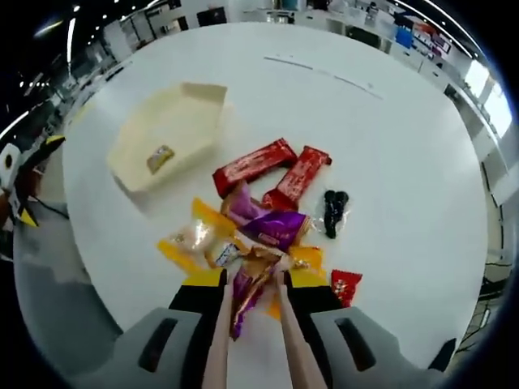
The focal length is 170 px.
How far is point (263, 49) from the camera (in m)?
0.362
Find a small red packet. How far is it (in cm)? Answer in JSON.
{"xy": [345, 281], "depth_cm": 12.9}
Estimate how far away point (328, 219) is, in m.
0.157
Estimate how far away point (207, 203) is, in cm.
18.2
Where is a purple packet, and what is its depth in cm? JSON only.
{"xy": [276, 228], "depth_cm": 14.8}
